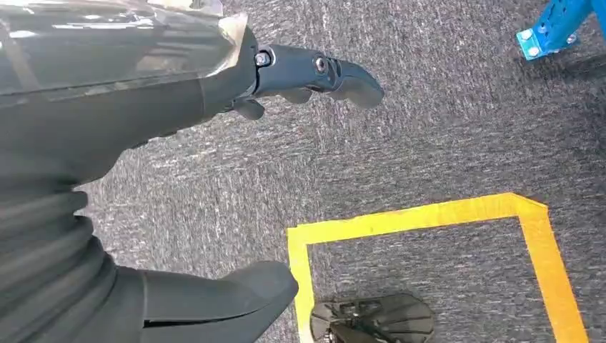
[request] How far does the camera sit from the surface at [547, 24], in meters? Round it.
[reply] Around 0.46 meters.
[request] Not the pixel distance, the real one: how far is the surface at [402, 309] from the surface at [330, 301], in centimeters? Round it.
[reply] Just about 12 centimeters.
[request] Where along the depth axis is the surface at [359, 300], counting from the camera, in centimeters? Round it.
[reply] 51 centimeters from the camera.
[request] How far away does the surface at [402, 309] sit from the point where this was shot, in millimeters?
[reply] Approximately 494 millimeters.
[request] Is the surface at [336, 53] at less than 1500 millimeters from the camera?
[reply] yes
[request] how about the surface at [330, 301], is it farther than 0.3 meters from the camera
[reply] yes
